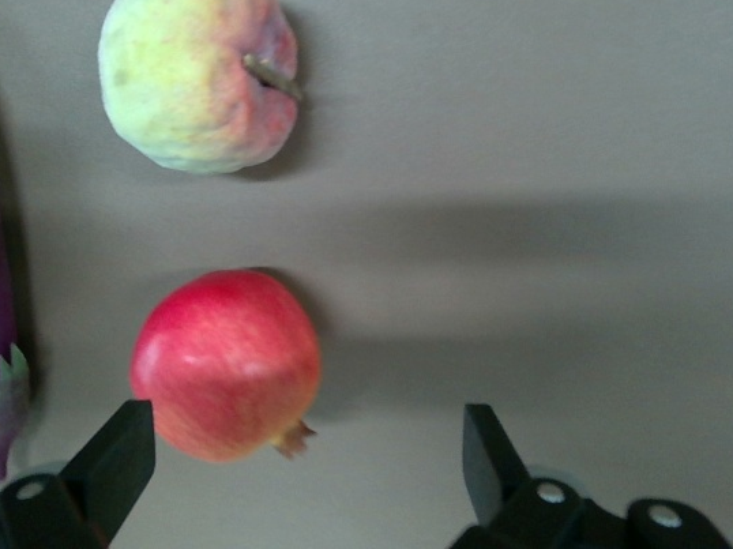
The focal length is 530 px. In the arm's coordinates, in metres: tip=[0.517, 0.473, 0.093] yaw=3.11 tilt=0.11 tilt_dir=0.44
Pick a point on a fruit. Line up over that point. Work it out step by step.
Fruit: at (198, 41)
Where the gripper would land: (343, 311)
Error right in the image: about -0.041 m
Error up in the image: about 0.117 m
Image right, in the arm's axes = (cos(yaw), sin(yaw)) = (cos(3.11), sin(3.11)) = (-1.000, 0.032)
Image up, in the arm's axes = (-sin(yaw), cos(yaw)) = (-0.032, -1.000)
Move = error right * image right + error up * image up = -0.041 * (-1.000, 0.032) + 0.117 * (-0.032, -1.000) = (0.037, -0.118) m
Target = tip + move = (0.517, 0.473) + (0.037, -0.118) = (0.554, 0.355) m
Distance to move = sqrt(0.037^2 + (-0.118)^2) = 0.124 m
Lined up before the move (within 0.02 m)? 0.124 >= 0.02, so no
